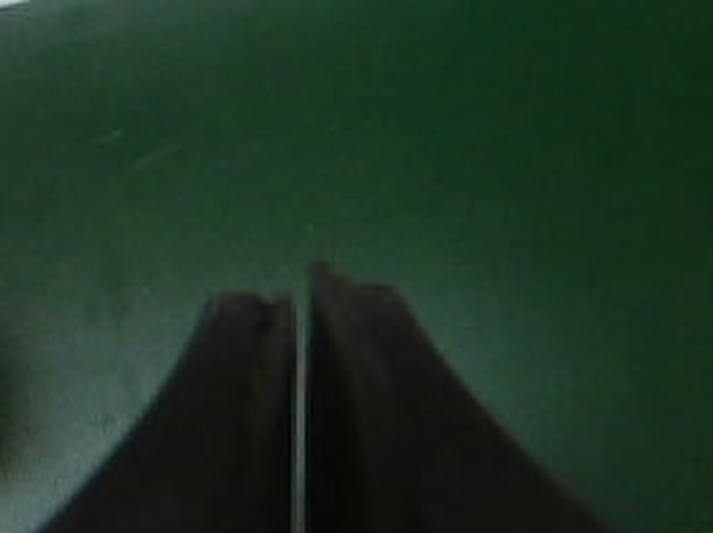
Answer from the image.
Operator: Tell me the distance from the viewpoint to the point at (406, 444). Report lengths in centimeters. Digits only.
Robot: 9.0
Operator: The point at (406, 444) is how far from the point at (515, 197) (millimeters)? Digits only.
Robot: 207
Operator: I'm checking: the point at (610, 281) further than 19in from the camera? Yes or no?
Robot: No.
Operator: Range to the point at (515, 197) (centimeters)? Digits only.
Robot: 29.2
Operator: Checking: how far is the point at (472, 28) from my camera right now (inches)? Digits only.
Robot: 11.8
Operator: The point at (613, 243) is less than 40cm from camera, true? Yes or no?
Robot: Yes.
